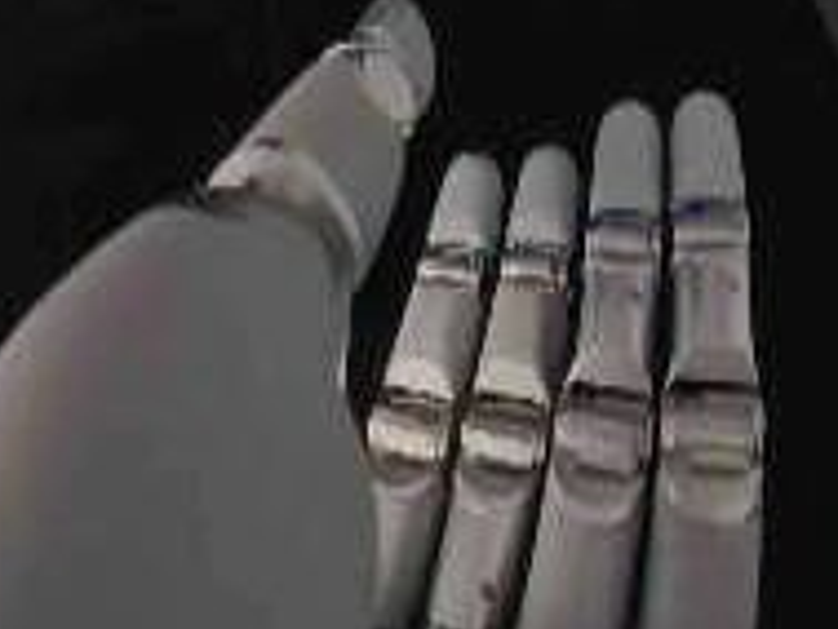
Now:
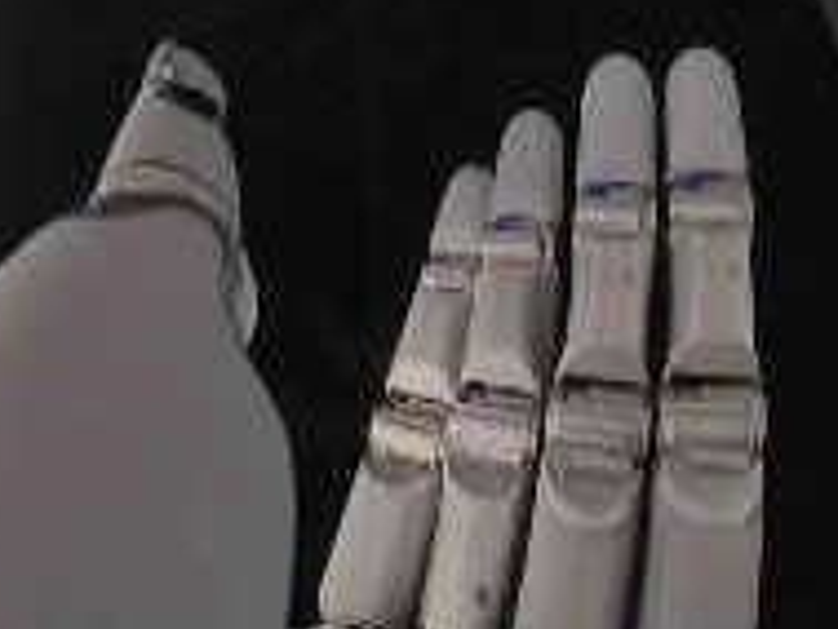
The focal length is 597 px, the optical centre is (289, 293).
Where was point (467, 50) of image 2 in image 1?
out of view
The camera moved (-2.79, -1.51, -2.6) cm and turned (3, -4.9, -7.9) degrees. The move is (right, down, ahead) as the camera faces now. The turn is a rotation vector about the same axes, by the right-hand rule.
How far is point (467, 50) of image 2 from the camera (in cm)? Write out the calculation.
Match in image 1: out of view, so can't triangulate
Estimated depth ~ 68.6 cm
